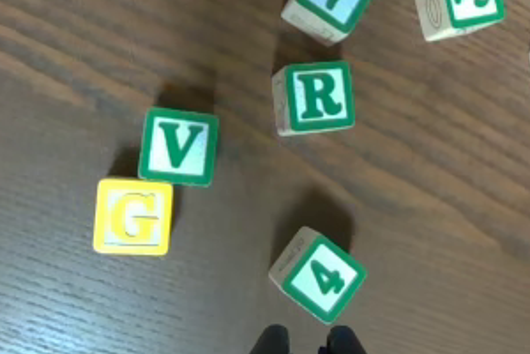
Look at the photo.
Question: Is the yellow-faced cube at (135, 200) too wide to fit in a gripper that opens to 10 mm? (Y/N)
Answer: Y

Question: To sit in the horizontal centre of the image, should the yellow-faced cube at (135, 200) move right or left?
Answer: right

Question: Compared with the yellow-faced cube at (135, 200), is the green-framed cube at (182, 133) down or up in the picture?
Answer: up

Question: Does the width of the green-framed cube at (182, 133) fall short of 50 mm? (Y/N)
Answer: Y

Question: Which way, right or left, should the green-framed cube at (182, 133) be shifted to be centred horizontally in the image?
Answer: right

